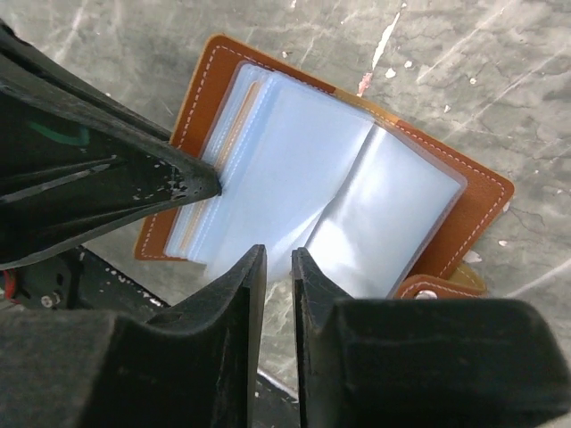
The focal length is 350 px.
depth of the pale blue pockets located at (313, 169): 15.2cm
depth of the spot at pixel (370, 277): 16.2cm
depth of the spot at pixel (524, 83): 14.6cm
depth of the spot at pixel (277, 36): 17.7cm
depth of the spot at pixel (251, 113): 13.5cm
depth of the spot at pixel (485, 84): 15.1cm
